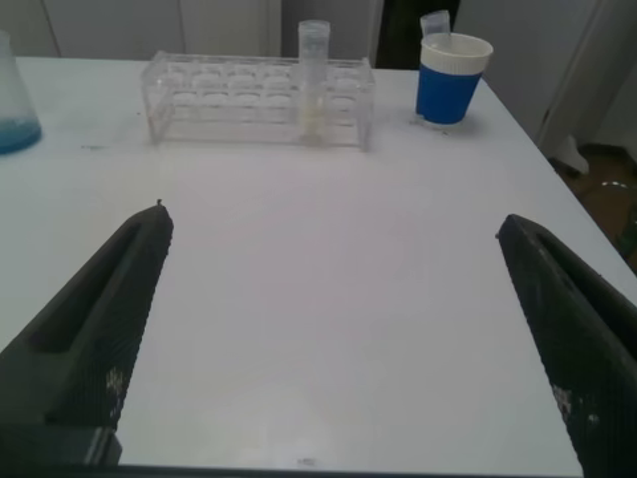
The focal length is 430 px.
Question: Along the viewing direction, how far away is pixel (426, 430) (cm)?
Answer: 25.0

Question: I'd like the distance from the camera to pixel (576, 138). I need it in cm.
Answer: 182.8

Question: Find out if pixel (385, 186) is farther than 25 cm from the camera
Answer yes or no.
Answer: yes

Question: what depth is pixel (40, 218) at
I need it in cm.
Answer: 36.6

